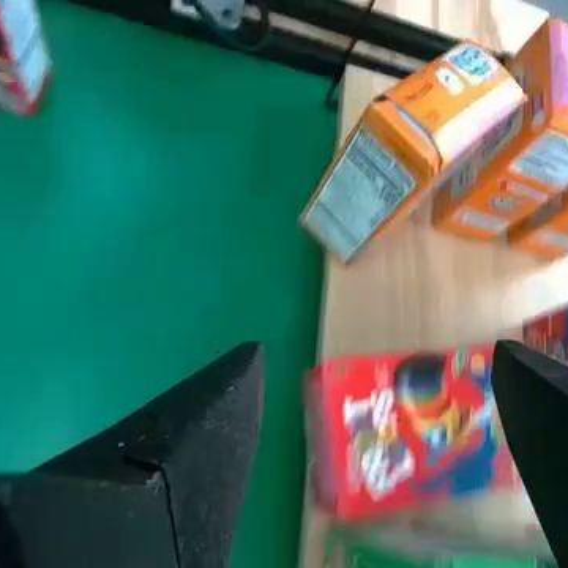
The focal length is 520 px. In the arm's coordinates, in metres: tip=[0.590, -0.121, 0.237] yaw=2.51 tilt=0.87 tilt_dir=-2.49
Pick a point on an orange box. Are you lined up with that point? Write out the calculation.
Orange box: at (564, 136)
Going straight down, the gripper lands at: (237, 474)
Offset right in the image ~ 0.117 m
Offset up in the image ~ 0.141 m
Image right, in the arm's axes = (cos(yaw), sin(yaw)) = (cos(2.51), sin(2.51)) = (-0.807, 0.590)
Image up, in the arm's axes = (-sin(yaw), cos(yaw)) = (-0.590, -0.807)
Move = offset right * image right + offset up * image up = 0.117 * (-0.807, 0.590) + 0.141 * (-0.590, -0.807) = (-0.178, -0.045) m
New position = tip + move = (0.590, -0.121) + (-0.178, -0.045) = (0.412, -0.166) m
Distance to move = sqrt((-0.178)**2 + (-0.045)**2) = 0.184 m
Lined up (within 0.02 m)? 0.184 >= 0.02, so no
